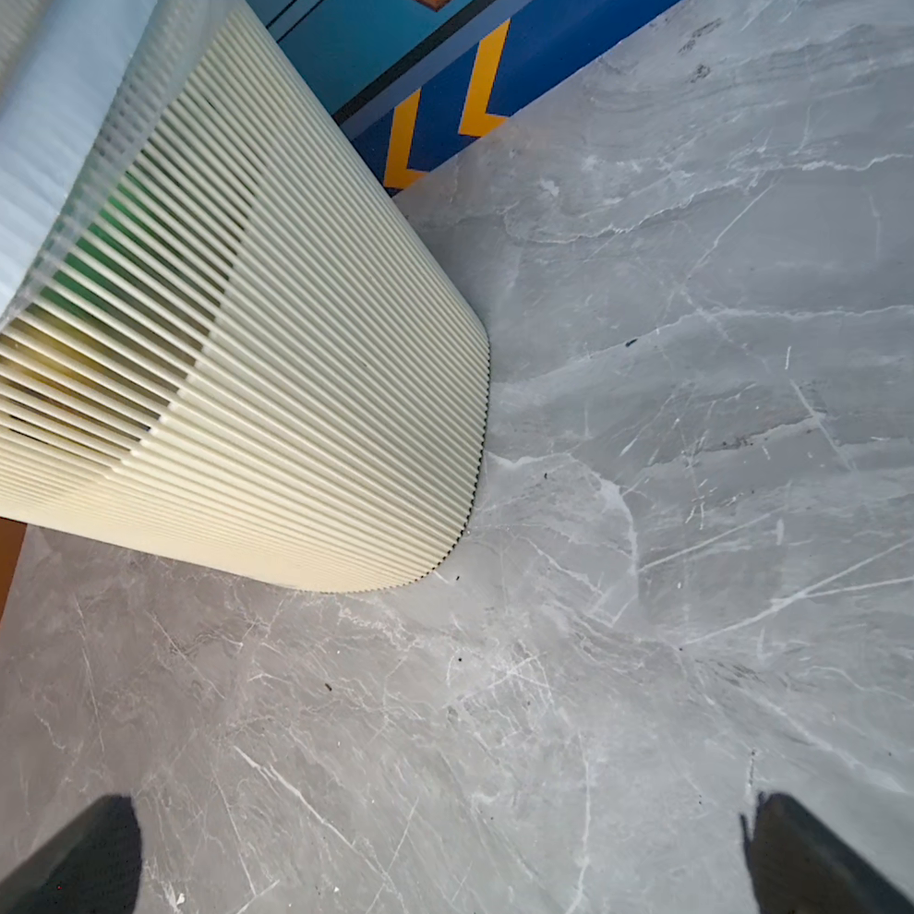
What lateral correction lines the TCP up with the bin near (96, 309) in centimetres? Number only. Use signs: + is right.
-10.7
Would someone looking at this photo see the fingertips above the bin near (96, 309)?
no
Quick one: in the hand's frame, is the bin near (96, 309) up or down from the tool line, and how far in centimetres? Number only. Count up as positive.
+4.2
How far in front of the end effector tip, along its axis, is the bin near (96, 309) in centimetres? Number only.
13.8
